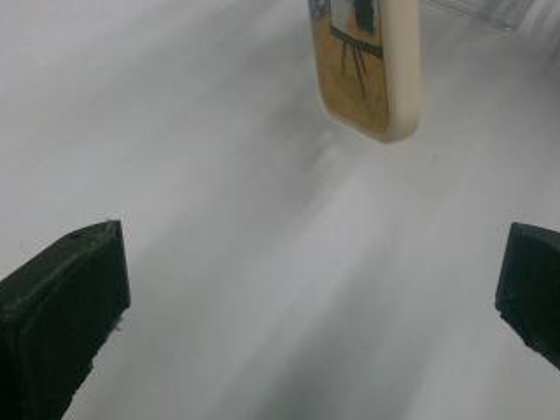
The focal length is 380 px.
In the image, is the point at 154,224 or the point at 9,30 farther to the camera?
the point at 9,30

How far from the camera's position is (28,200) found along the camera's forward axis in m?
0.188

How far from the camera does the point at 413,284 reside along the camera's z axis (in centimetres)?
17.2

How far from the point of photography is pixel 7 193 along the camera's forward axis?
189 millimetres

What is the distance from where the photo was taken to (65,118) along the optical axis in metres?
0.218

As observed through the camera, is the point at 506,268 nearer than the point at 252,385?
Yes

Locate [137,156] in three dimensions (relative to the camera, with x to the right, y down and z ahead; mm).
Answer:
(-77, -29, 205)

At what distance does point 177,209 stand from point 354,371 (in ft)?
0.360

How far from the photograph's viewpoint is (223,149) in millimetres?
210

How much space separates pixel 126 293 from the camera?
0.289 feet

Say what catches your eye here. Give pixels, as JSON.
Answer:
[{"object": "case", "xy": [366, 65]}]

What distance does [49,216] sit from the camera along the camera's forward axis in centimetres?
18.4

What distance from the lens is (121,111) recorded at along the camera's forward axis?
22.3 cm

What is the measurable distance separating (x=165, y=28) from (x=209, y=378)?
0.235m

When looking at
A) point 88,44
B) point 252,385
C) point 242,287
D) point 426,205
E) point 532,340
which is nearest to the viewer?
point 532,340

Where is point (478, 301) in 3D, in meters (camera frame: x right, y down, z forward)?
(0.088, 0.041, 0.168)

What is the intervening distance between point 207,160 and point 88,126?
7.4 centimetres
